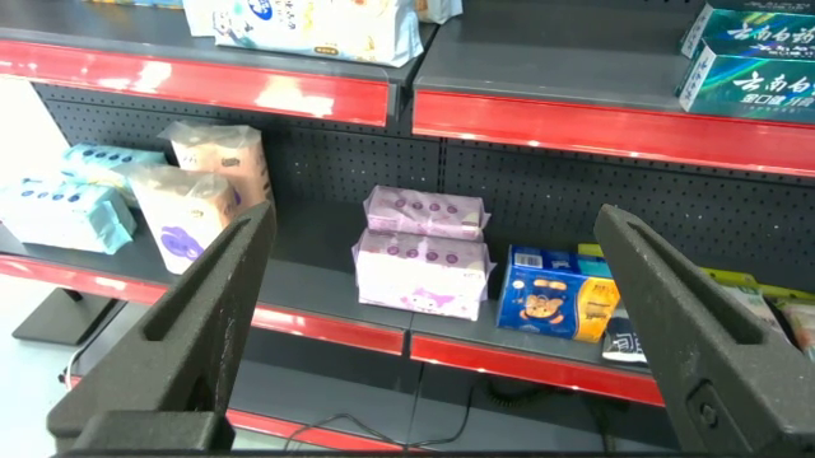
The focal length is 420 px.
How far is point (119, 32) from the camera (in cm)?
45.5
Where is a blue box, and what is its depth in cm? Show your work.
Pixel: (557, 295)
Opposite edges: (502, 283), (616, 304)
Span in the image = √((616 − 502)² + (304 − 283)²) = 116 px
Real span ≈ 16.5 cm
Distance from the camera = focal length × real span ÷ span in the image = 420 × 16.5 ÷ 116 = 59.7 cm
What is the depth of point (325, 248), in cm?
77.8
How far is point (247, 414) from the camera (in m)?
0.870
